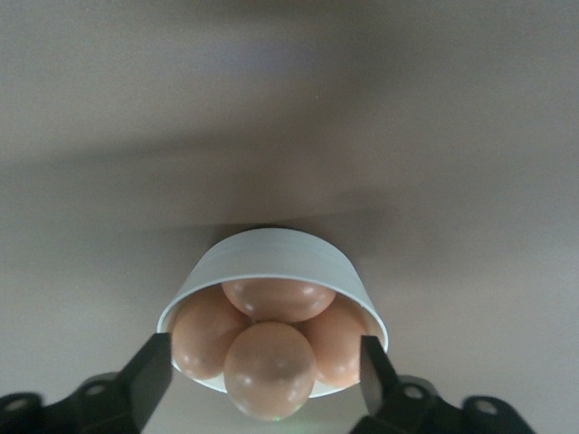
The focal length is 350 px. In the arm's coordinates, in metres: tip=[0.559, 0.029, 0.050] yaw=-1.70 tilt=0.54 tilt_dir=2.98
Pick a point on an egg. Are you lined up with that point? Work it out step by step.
Egg: pixel (268, 298)
Spot straight below the gripper: (268, 345)
Offset right in the picture ≈ 0.000 m
Offset up in the picture ≈ 0.019 m
Picture right, in the arm's axes = (cos(yaw), sin(yaw)) = (cos(-1.70), sin(-1.70)) = (-0.129, -0.992)
Picture up, in the arm's axes = (-sin(yaw), cos(yaw)) = (0.992, -0.129)
Move = offset right * picture right + offset up * picture up = 0.000 * (-0.129, -0.992) + 0.019 * (0.992, -0.129) = (0.019, -0.002) m
New position = tip + move = (0.559, 0.029) + (0.019, -0.002) = (0.578, 0.027) m
Length of the move = sqrt(0.019^2 + (-0.002)^2) = 0.019 m
Lined up (within 0.02 m)? 0.019 < 0.02, so yes
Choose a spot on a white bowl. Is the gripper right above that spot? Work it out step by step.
White bowl: pixel (270, 252)
Spot straight below the gripper: (268, 345)
Offset right in the picture ≈ 0.001 m
Offset up in the picture ≈ 0.036 m
Picture right, in the arm's axes = (cos(yaw), sin(yaw)) = (cos(-1.70), sin(-1.70)) = (-0.129, -0.992)
Picture up, in the arm's axes = (-sin(yaw), cos(yaw)) = (0.992, -0.129)
Move = offset right * picture right + offset up * picture up = 0.001 * (-0.129, -0.992) + 0.036 * (0.992, -0.129) = (0.036, -0.006) m
New position = tip + move = (0.559, 0.029) + (0.036, -0.006) = (0.595, 0.023) m
Length of the move = sqrt(0.036^2 + (-0.006)^2) = 0.036 m
Lined up (within 0.02 m)? 0.036 >= 0.02, so no
